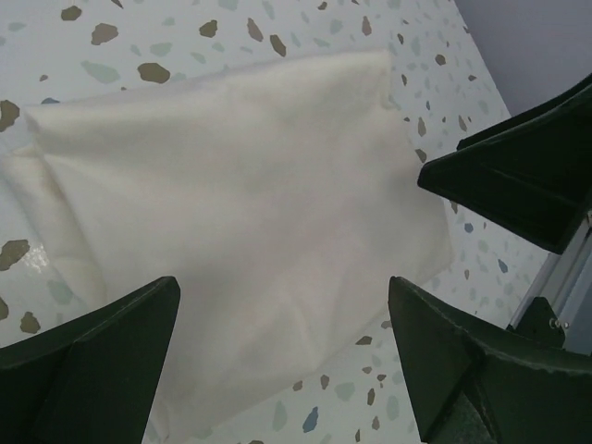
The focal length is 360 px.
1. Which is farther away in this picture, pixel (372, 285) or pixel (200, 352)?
pixel (372, 285)
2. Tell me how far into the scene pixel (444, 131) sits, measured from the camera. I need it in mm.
410
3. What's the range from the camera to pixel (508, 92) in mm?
514
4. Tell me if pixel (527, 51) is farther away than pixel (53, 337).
Yes.
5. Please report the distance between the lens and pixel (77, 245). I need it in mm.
216
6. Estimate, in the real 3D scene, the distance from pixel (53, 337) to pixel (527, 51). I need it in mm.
589
